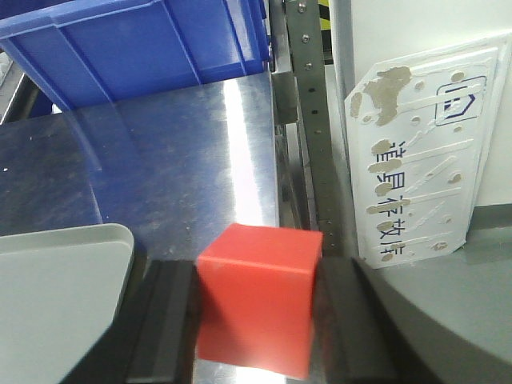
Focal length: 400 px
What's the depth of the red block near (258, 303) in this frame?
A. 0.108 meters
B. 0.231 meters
A
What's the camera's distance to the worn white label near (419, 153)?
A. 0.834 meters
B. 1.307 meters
A
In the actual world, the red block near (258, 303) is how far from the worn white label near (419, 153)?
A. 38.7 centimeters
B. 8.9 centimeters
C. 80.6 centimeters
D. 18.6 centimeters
C
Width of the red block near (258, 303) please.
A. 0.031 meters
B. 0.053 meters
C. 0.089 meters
A
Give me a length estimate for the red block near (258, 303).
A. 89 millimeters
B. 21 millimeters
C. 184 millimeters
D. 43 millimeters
D
